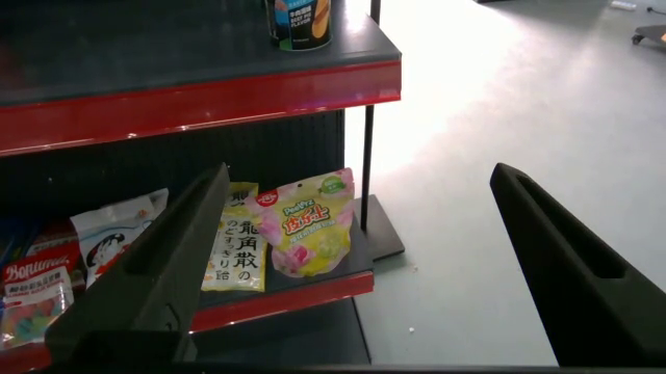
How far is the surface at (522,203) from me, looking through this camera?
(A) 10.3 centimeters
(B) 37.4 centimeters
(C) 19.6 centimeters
A
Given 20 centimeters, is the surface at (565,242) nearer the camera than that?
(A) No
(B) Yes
B
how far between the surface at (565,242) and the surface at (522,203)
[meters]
0.019 meters
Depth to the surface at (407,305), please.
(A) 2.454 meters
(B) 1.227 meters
B
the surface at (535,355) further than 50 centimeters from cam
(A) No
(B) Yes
B
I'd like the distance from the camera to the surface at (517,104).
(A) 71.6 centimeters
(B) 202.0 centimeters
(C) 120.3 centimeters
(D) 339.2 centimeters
B
